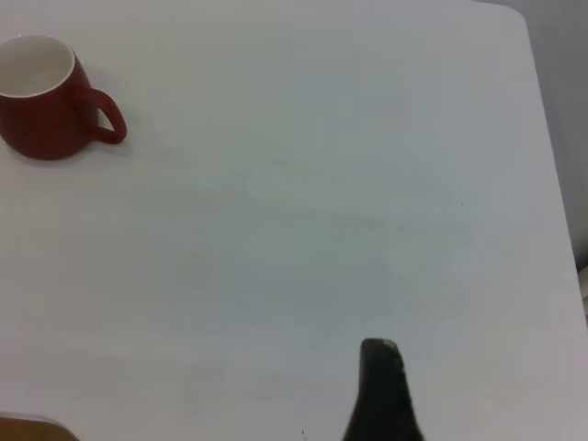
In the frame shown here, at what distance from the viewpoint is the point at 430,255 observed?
1.751 feet

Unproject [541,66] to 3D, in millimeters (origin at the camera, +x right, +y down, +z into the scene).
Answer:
(336, -211, 751)

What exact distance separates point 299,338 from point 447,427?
13.8cm

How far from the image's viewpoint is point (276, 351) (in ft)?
1.557

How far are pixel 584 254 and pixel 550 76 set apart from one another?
248 millimetres

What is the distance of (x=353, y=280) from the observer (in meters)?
0.514

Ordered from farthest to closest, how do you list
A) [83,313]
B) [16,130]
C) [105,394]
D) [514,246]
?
[514,246], [16,130], [83,313], [105,394]

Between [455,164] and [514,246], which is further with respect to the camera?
[455,164]

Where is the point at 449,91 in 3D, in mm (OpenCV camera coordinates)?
(184, -154, 645)

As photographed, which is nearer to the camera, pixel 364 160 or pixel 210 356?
pixel 210 356

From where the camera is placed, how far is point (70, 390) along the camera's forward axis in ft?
1.464

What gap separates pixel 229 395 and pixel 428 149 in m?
0.329

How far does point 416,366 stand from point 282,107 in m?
0.307

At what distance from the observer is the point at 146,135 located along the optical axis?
1.899ft

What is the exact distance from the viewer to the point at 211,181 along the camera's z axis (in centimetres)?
55.7

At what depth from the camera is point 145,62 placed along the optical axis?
630 mm

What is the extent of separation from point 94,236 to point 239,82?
0.238 metres

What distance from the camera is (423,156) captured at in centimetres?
59.3

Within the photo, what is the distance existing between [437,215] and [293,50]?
0.263m

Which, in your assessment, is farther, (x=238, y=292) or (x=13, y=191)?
(x=13, y=191)

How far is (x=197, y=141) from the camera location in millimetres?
580

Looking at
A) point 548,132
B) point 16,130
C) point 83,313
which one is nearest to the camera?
point 83,313

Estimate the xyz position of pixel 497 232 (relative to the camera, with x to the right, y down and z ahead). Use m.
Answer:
(0.205, 0.008, 0.552)
